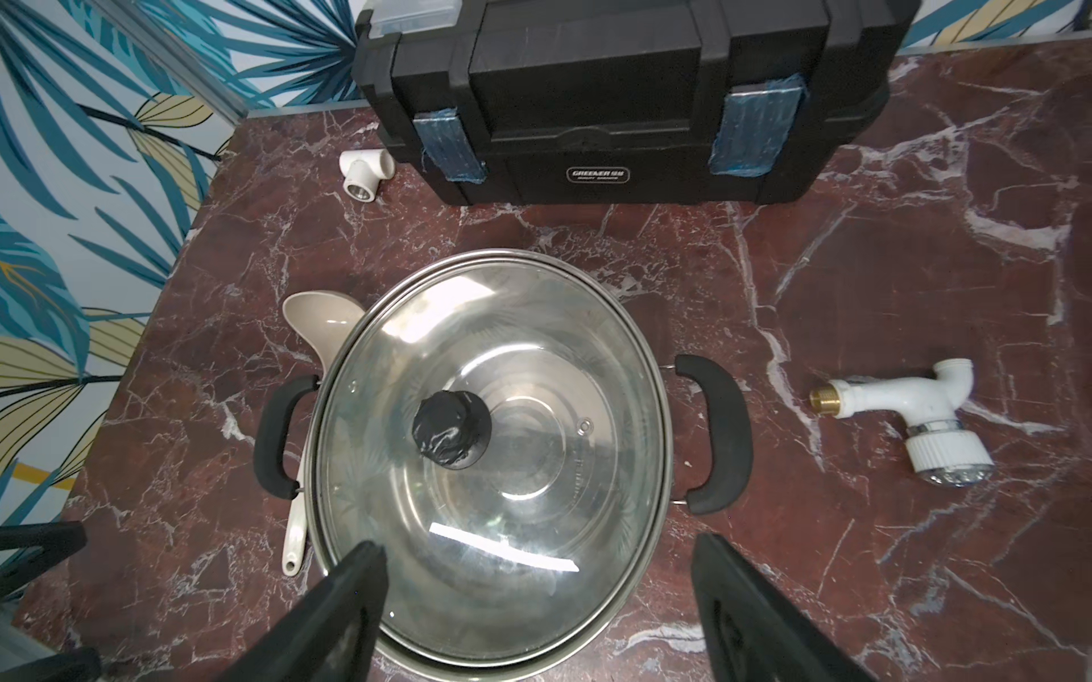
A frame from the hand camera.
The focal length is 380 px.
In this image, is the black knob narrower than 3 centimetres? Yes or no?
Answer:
no
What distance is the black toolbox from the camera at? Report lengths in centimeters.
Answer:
about 28.2 centimetres
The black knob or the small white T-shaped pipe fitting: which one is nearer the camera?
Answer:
the black knob
